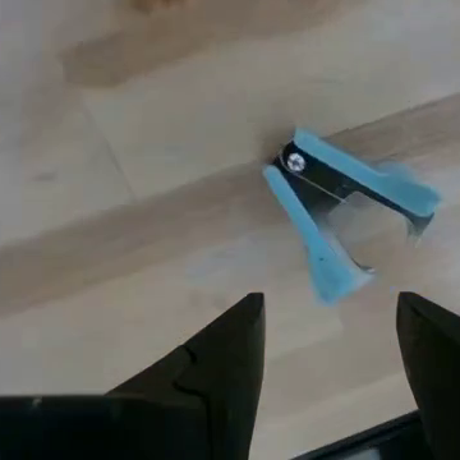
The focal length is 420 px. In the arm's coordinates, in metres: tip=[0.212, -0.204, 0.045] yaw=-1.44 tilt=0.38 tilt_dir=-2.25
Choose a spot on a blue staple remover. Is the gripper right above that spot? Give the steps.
Blue staple remover: pixel (314, 174)
Where the gripper would land: (299, 244)
Offset right in the picture ~ 0.007 m
Offset up in the picture ~ 0.020 m
Picture right, in the arm's axes = (cos(yaw), sin(yaw)) = (cos(-1.44), sin(-1.44)) = (0.130, -0.991)
Picture up, in the arm's axes = (-sin(yaw), cos(yaw)) = (0.991, 0.130)
Move = offset right * picture right + offset up * picture up = 0.007 * (0.130, -0.991) + 0.020 * (0.991, 0.130) = (0.021, -0.004) m
Target = tip + move = (0.212, -0.204) + (0.021, -0.004) = (0.233, -0.208) m
Length of the move = sqrt(0.021**2 + (-0.004)**2) = 0.021 m
Lined up (within 0.02 m)? 0.021 >= 0.02, so no
